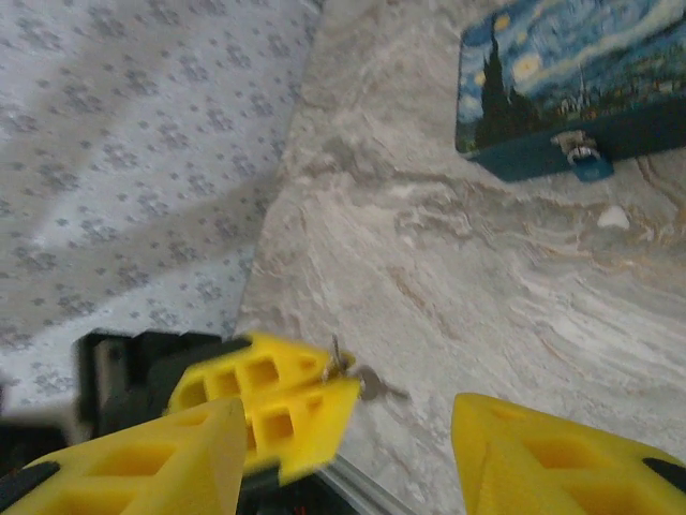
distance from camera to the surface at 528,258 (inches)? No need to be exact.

14 in

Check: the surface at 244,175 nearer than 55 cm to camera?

No

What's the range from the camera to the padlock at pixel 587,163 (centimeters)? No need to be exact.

32 cm

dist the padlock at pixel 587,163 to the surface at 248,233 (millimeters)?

576 mm

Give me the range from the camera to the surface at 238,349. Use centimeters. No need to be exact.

17 cm

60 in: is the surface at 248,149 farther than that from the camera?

No

